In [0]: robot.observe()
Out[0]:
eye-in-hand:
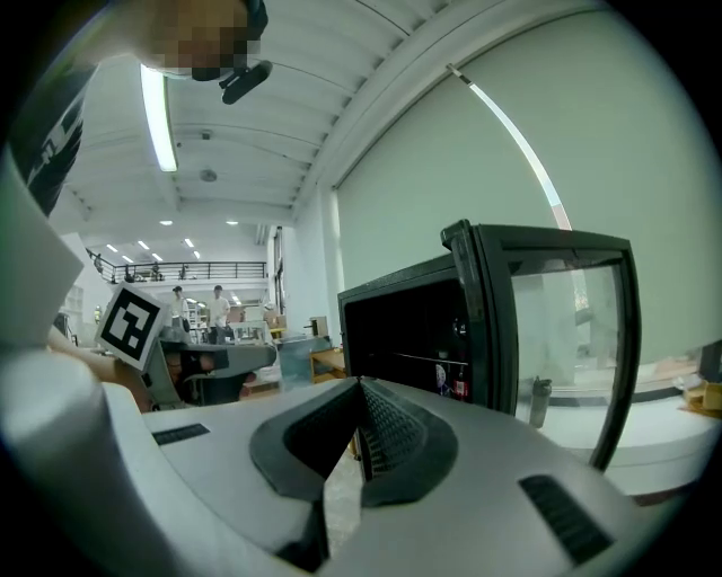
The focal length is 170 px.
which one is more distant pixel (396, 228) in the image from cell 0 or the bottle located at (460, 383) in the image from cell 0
Pixel (396, 228) in the image from cell 0

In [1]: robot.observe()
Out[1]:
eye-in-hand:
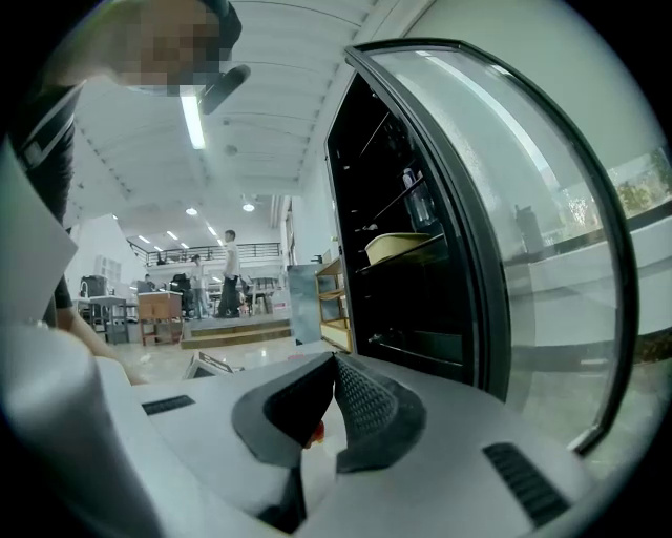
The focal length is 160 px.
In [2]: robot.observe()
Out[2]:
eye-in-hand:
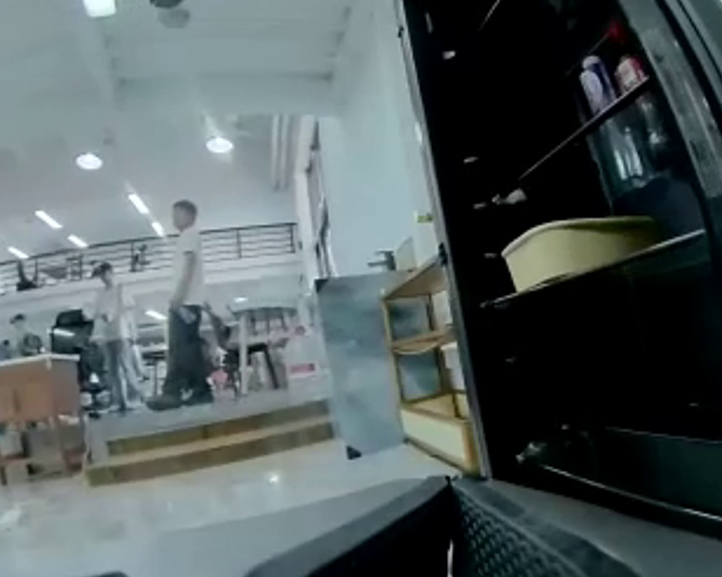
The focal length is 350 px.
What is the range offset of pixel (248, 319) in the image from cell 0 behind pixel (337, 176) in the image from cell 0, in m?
0.75 m

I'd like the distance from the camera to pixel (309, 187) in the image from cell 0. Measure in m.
2.13 m

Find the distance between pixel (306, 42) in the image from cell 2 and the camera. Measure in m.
2.71 m

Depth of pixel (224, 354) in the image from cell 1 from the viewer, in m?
1.29 m

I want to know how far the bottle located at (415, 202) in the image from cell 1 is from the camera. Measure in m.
0.50 m

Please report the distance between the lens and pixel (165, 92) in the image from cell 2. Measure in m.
2.86 m

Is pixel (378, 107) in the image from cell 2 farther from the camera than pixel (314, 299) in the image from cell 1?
Yep

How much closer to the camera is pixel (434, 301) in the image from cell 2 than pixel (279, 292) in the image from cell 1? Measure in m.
0.79 m

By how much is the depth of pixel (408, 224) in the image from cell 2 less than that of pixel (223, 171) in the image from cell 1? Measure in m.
0.37 m

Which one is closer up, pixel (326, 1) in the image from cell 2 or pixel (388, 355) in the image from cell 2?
Pixel (388, 355) in the image from cell 2

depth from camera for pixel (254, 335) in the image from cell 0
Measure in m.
2.48 m

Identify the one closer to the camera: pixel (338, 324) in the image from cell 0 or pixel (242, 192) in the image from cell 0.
Pixel (338, 324) in the image from cell 0

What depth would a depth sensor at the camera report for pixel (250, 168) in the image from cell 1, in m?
2.46 m

